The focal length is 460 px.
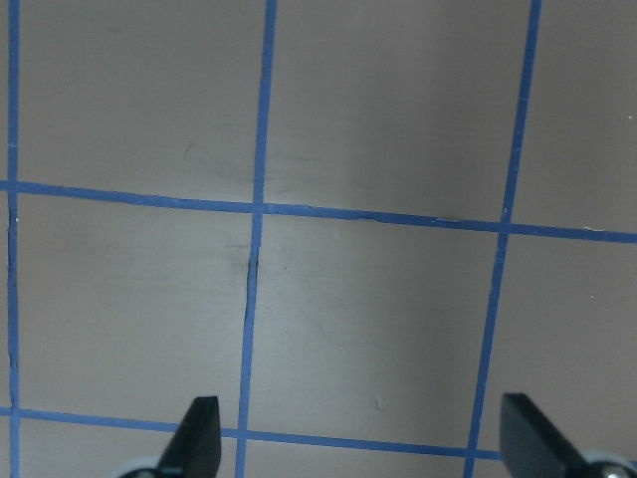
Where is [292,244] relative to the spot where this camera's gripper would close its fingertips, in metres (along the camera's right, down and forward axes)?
(-0.042, -0.052, 0.293)

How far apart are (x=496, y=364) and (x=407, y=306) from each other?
0.110 meters

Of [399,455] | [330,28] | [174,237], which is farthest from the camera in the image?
[399,455]

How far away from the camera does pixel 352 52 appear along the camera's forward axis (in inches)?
16.81

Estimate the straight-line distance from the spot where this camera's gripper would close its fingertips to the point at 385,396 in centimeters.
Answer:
33.6

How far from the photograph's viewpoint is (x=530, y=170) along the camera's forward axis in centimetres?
44.0

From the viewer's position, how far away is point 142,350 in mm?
472

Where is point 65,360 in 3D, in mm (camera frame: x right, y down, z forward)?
(-267, 127, 475)

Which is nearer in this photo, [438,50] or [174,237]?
[438,50]

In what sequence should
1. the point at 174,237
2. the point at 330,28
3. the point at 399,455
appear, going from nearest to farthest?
the point at 330,28 → the point at 174,237 → the point at 399,455

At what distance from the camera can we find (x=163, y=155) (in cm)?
44.3

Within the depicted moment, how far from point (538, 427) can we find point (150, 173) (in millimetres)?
410

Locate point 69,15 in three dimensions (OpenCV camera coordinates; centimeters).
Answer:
(-23.6, -20.7, 42.6)

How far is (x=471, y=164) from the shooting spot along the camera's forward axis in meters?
0.440

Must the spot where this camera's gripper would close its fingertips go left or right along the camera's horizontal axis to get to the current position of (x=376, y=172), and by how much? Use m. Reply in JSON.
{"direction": "right", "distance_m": 0.040}

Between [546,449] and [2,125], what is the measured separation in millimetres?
516

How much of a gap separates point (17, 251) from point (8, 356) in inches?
4.42

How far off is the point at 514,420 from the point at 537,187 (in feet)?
1.169

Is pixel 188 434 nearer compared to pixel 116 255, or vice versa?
pixel 188 434

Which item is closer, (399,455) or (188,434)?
(188,434)

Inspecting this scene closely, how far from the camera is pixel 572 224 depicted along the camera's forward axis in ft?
1.465

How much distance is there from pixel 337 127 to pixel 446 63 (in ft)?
0.381

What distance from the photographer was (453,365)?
46.9cm

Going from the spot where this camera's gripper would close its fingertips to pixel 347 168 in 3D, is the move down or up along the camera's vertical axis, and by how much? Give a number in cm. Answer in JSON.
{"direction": "up", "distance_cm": 12.5}

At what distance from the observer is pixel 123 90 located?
1.428 ft

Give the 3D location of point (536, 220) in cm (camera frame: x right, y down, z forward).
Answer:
(20.8, -1.7, 44.7)

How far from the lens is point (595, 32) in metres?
0.421
